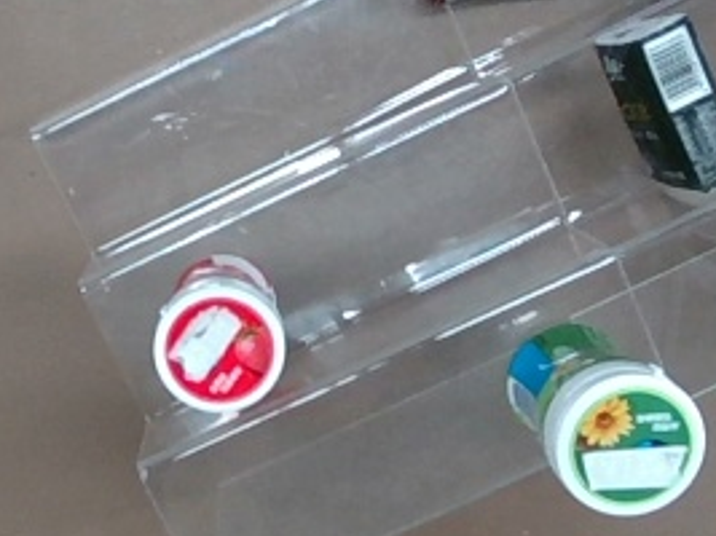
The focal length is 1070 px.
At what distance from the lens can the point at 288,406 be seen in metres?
0.518

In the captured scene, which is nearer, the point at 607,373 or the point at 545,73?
the point at 607,373

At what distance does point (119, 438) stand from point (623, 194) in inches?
12.15

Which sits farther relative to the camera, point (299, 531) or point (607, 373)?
point (299, 531)

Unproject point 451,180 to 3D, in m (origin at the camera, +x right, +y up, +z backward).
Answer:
(0.050, 0.048, -0.588)

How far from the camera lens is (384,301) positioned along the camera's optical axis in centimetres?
59.2

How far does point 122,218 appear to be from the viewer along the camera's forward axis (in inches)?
22.43

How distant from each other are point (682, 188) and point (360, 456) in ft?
0.646

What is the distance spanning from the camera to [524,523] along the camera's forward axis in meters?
0.626

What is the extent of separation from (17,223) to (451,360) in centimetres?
24.5

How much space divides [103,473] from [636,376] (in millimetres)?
348

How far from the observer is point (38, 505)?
1.968 ft

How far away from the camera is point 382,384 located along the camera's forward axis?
56.3 cm

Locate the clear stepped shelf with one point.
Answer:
[526, 253]

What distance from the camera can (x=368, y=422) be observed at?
0.532 meters

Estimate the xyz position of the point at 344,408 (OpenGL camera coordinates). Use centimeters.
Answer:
(-0.7, -7.2, -55.1)

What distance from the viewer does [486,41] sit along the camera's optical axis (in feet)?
1.870
